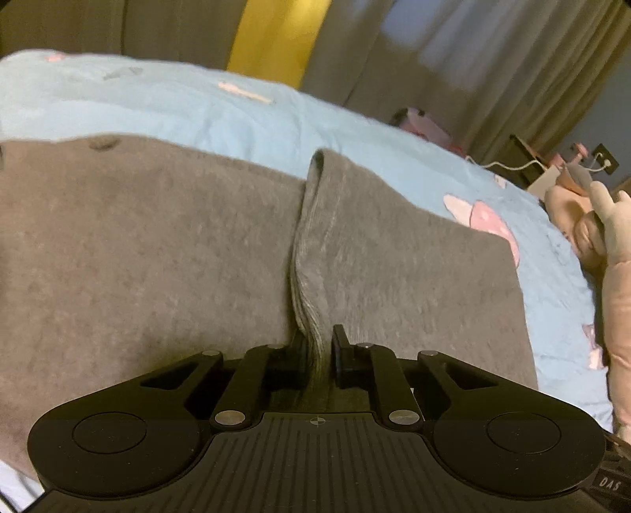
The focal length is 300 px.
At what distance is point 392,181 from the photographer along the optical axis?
1.079 ft

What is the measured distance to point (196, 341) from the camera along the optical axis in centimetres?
14.3

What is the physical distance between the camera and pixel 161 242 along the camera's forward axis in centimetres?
15.3

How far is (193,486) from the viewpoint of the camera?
3.8 cm

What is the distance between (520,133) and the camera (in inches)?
43.65

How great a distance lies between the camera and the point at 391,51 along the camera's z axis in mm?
846

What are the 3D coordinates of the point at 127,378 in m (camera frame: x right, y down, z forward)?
(-0.093, 0.057, 0.115)

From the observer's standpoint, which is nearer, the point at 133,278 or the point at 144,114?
the point at 133,278

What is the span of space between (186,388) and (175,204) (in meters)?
0.126

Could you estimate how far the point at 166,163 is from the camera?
6.67 inches

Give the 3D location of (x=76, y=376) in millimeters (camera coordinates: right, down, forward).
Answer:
(-120, 56, 101)

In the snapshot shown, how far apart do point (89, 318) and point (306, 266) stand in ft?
0.416

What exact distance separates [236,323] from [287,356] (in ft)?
0.220

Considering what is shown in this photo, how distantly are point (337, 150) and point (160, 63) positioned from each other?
1.044 feet

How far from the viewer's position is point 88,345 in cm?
11.2

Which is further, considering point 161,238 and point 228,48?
point 228,48

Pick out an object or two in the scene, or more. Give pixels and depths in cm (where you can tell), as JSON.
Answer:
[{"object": "light blue bedspread", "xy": [177, 106], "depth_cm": 25.2}, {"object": "pink plush toy", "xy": [607, 244]}]

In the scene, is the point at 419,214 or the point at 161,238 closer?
the point at 161,238
